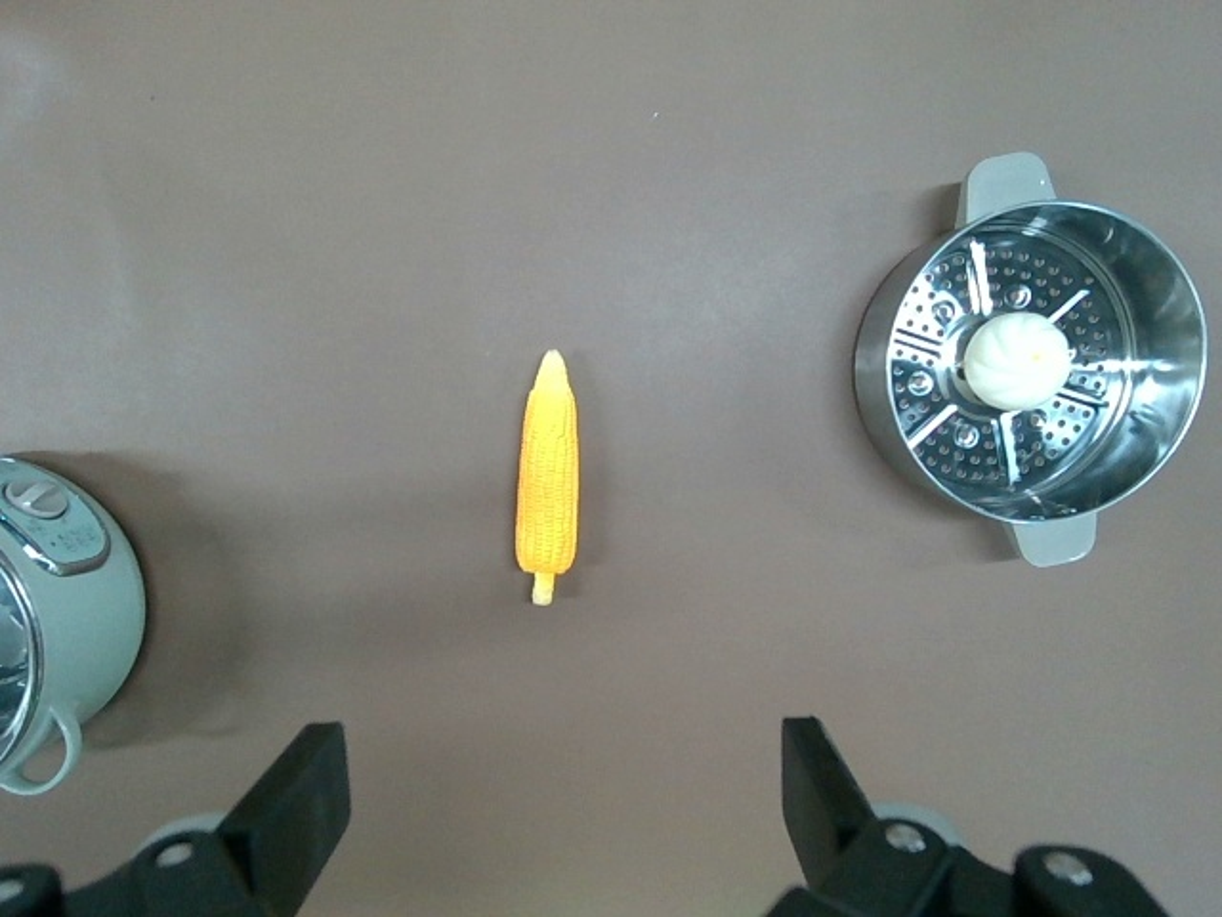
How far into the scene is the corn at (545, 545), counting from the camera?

That's 59.2 centimeters.

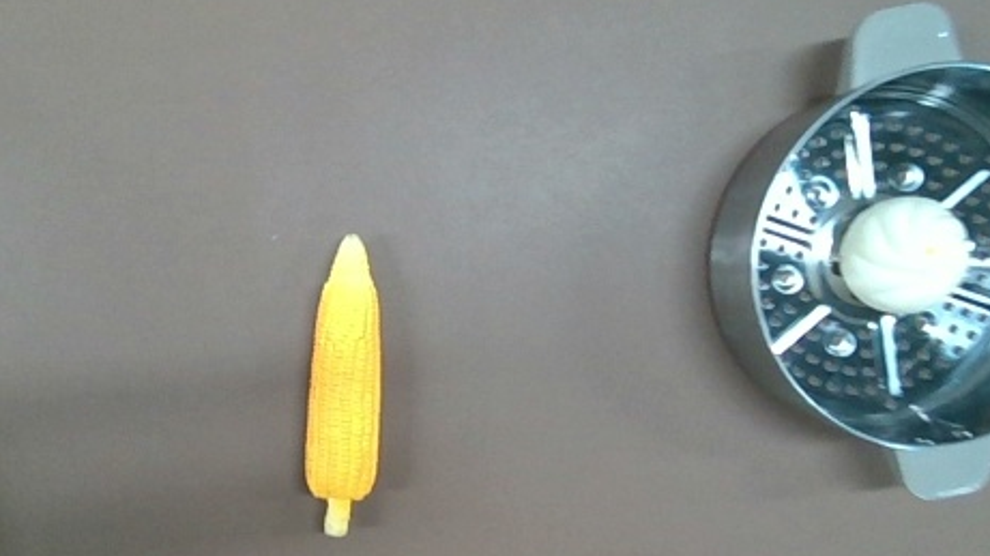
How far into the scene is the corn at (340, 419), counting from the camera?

That's 55.6 centimeters.

